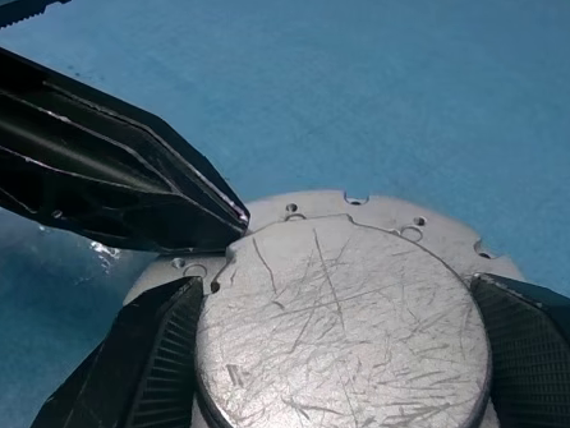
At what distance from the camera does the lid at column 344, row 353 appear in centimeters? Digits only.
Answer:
9.0
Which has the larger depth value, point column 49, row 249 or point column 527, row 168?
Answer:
point column 527, row 168
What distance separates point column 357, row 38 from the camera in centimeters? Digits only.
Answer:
25.7
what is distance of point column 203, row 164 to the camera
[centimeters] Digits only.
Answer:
11.4
